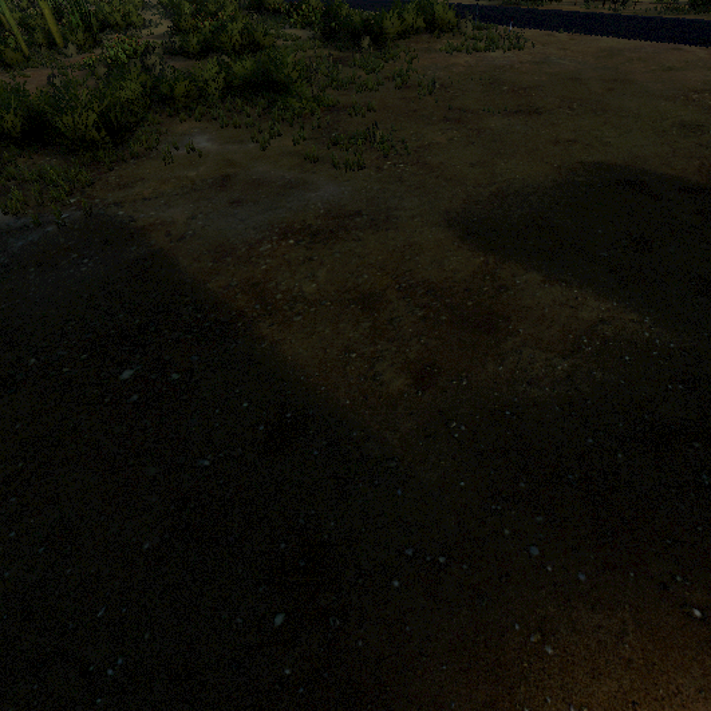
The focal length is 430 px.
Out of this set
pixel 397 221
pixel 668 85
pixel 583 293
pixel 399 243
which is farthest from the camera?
pixel 668 85

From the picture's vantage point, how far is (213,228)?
9354 mm

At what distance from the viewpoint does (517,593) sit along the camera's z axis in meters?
3.61

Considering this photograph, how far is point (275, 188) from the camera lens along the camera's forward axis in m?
10.8

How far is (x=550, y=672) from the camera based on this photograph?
3186 mm

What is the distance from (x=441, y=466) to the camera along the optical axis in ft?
15.0

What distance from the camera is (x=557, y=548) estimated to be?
3860 millimetres

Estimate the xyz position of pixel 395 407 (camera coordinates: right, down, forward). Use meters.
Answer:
(0.51, 0.63, 5.28)

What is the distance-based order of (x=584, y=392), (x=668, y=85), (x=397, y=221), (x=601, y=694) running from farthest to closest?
1. (x=668, y=85)
2. (x=397, y=221)
3. (x=584, y=392)
4. (x=601, y=694)

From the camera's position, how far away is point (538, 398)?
515 cm

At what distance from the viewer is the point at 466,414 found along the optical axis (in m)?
5.10

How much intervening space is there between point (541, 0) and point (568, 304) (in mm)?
42765

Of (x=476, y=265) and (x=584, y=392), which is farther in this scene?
(x=476, y=265)

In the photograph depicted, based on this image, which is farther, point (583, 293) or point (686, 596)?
point (583, 293)

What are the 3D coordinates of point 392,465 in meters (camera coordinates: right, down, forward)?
(0.42, 1.18, 4.64)

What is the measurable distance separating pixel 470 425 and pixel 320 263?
14.1ft

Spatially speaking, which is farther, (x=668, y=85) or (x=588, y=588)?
(x=668, y=85)

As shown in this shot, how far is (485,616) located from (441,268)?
17.4 feet

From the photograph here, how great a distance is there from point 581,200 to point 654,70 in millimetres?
12925

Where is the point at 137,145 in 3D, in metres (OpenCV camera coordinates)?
(-7.19, -6.99, 14.39)

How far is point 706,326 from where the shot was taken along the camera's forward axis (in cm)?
578

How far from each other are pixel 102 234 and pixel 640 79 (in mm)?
18982

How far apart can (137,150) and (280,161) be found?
4773 millimetres
